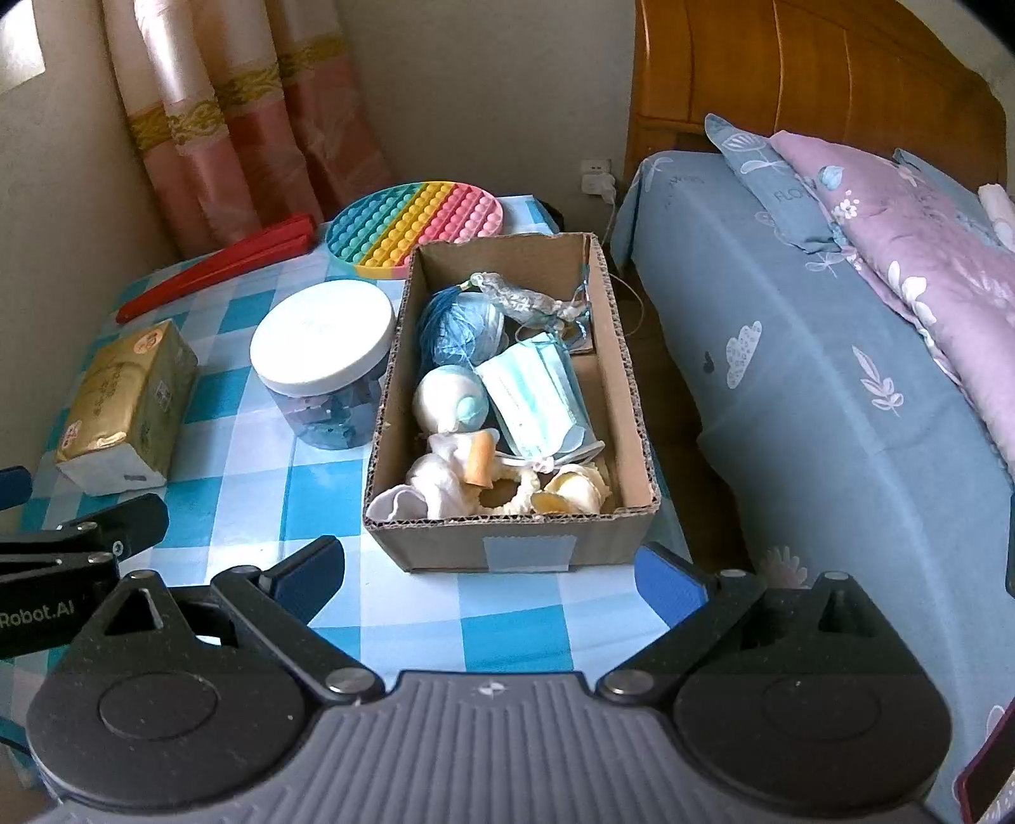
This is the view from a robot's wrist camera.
### To grab the white-lidded jar, should the gripper move toward the left or right side of the image?
Left.

### Seen from the camera, does reaching the white-lidded jar from its right put the hand between the mask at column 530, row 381 and the white-lidded jar?
Yes.

